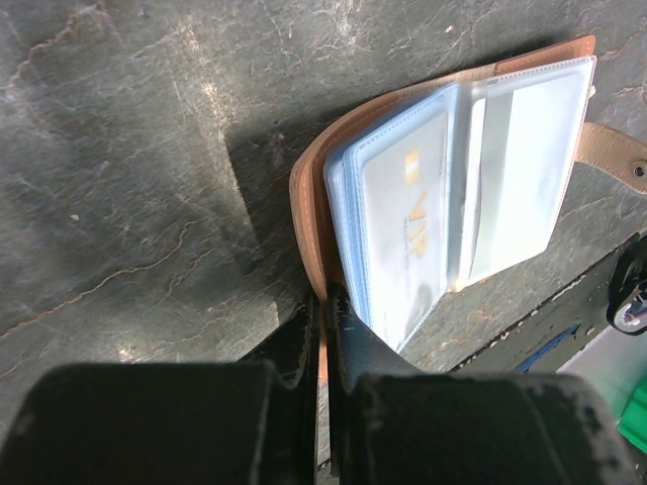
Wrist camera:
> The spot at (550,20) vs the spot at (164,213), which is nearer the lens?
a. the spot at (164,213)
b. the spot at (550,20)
a. the spot at (164,213)
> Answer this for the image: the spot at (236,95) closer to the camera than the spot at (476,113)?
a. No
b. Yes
b. Yes
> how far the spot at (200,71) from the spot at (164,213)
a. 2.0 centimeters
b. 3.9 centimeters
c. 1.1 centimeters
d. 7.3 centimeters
b. 3.9 centimeters
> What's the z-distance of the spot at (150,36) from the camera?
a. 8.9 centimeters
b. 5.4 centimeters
a. 8.9 centimeters
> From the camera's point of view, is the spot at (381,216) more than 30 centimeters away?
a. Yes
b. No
b. No
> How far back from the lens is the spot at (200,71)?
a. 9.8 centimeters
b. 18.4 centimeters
a. 9.8 centimeters
